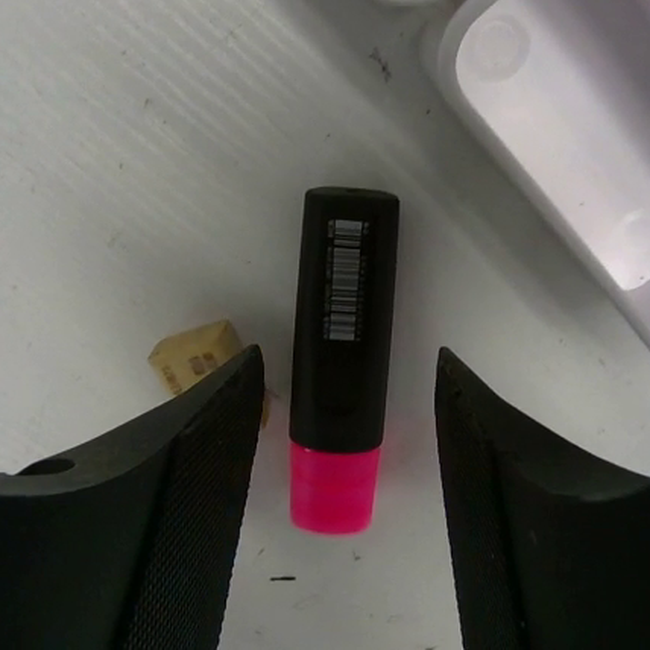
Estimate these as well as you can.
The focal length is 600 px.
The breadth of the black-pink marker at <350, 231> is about 0.026 meters.
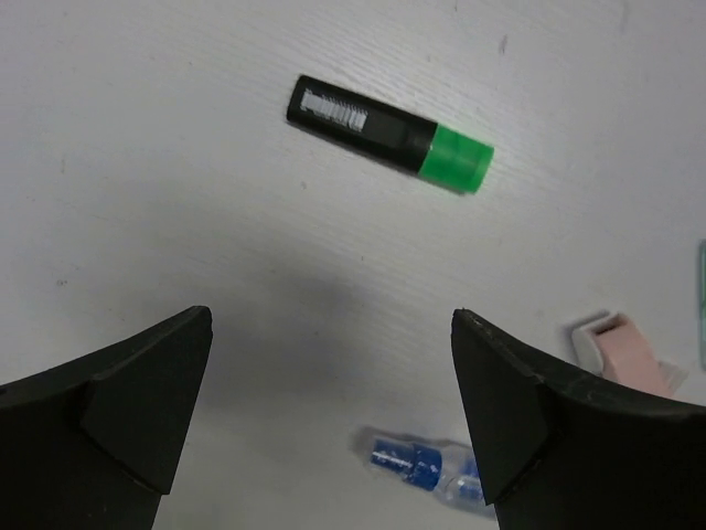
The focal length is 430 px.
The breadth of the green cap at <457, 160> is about 0.030 meters.
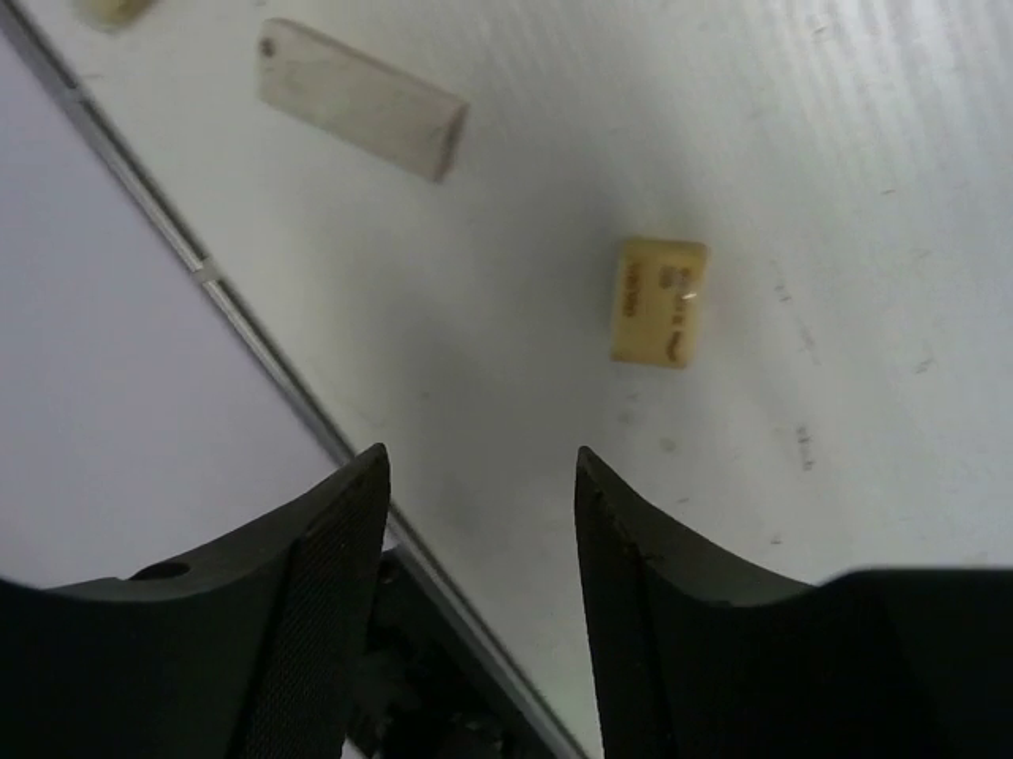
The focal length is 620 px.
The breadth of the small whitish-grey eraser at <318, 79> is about 0.021 meters.
